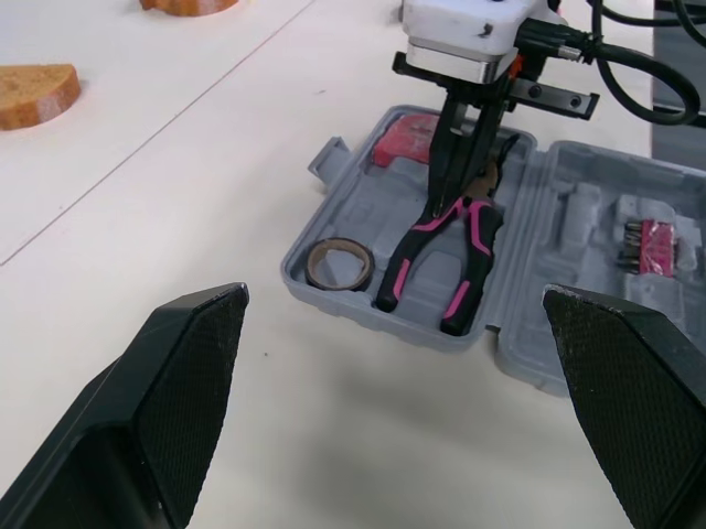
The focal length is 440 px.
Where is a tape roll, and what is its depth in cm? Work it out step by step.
Pixel: (337, 243)
Endpoints: (307, 264), (373, 264)
Span in pixels = 373 - 307 = 66 px
Physical span ≈ 4.0 cm
Distance from the camera = focal length * physical span / span in pixels = 440 * 4.0 / 66 = 26.7 cm
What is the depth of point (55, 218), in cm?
31.5
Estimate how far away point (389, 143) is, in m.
0.33
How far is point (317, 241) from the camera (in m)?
0.28
